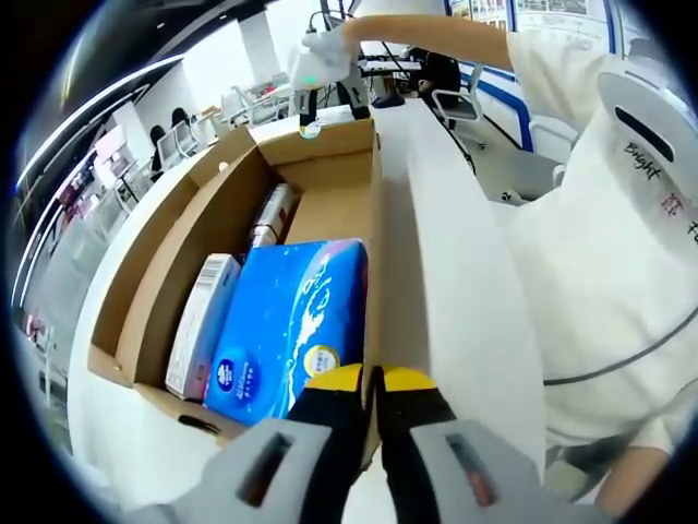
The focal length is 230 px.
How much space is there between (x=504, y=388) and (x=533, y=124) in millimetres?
1342

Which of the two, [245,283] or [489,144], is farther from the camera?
[489,144]

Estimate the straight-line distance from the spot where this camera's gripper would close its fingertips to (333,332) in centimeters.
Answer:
2.0

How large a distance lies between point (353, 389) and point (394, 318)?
0.10 metres

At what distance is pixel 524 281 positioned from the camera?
182mm

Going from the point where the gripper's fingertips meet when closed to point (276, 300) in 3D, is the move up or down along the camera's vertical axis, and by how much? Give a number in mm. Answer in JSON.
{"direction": "up", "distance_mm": 29}

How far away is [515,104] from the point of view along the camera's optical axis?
59.24 inches

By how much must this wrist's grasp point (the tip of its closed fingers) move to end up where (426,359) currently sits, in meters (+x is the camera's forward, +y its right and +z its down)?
(0.036, 0.050, 0.020)

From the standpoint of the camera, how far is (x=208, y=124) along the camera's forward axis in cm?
258.7

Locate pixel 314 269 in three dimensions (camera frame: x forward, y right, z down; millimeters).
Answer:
(150, -33, 2)

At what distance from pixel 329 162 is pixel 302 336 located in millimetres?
225

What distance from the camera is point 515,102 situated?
1492 mm

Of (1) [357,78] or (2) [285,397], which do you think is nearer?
(2) [285,397]

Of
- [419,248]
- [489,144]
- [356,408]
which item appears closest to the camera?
[356,408]

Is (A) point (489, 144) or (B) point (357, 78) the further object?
(A) point (489, 144)

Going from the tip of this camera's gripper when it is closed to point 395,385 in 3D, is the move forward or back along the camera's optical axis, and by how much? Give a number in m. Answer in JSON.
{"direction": "back", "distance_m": 0.037}

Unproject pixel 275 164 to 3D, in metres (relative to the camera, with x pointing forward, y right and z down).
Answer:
(0.267, -0.117, -0.135)

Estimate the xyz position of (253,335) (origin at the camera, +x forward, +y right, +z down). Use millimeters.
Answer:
(127, -69, 43)

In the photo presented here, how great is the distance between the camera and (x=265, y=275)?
0.15 m

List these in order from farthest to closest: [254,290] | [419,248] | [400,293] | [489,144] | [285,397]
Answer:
[489,144] → [419,248] → [400,293] → [254,290] → [285,397]

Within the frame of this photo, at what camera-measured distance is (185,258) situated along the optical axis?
14.9 centimetres

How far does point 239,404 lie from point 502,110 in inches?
117.10

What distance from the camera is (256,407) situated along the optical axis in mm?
102

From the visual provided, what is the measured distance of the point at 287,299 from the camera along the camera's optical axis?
0.14 m

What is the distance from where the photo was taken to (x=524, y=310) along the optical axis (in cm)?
16.7

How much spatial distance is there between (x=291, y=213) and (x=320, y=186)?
0.05 metres
